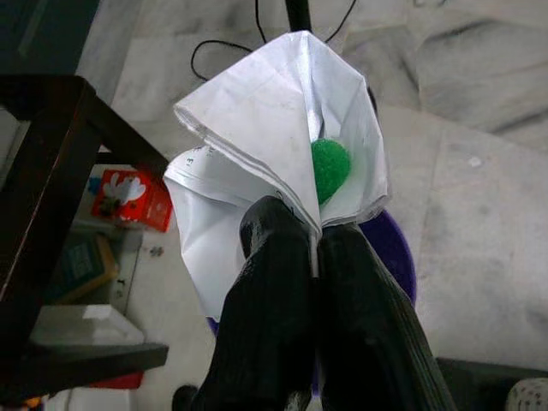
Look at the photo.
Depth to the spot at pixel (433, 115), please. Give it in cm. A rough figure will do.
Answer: 79
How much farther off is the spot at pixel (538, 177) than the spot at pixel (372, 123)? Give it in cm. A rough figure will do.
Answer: 61
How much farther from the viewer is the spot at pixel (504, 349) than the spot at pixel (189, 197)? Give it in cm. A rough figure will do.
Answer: 51
